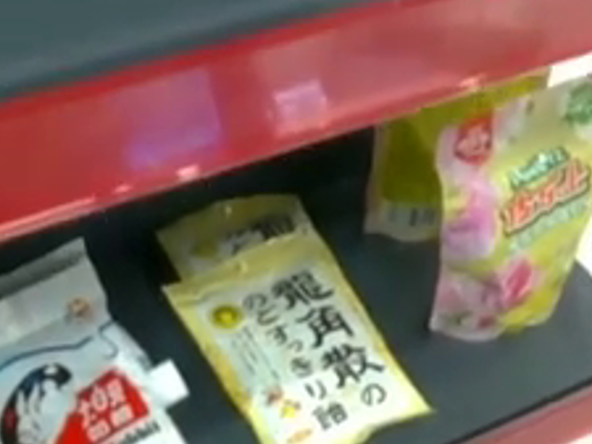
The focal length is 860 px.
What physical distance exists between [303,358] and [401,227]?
17.7cm

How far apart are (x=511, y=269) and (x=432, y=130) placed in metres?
0.123

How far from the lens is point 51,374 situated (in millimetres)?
602

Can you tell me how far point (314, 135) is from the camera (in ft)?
0.977

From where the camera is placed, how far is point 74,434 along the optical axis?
58.0 centimetres

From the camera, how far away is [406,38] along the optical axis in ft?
0.993

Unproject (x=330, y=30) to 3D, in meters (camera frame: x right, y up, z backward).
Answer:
(0.010, 0.062, -0.289)

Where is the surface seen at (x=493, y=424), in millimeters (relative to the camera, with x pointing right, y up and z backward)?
(147, -155, -664)

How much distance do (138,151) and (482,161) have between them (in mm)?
391

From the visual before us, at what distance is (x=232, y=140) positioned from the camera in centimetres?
28.4

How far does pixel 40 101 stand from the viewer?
0.254 m

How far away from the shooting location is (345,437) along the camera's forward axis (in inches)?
24.53

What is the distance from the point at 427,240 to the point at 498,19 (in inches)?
18.77

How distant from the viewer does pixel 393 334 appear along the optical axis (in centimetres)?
71.0

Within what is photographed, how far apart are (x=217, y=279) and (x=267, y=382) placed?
105mm

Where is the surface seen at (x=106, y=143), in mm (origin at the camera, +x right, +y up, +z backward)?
(-59, 24, -265)

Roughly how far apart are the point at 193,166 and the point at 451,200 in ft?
1.185

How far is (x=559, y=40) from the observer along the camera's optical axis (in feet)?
1.094
